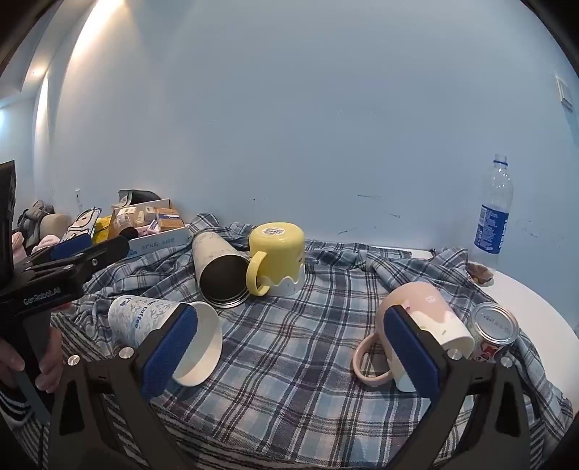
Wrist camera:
Of the pair the spot at pixel 273,125 and the spot at pixel 197,179, the one farther out is the spot at pixel 197,179.
The spot at pixel 164,298 has a depth from the camera of 0.32 metres.
The distance separating the spot at pixel 321,242 and the spot at pixel 273,125 is roughly 0.28 metres.
The spot at pixel 440,342 lies at roughly 0.13 metres from the camera.
Seen from the camera, the spot at pixel 328,369 lies at a depth of 0.20 metres.
Weighing the spot at pixel 321,242 against the spot at pixel 402,356 for camera distance, the nearer is the spot at pixel 402,356.
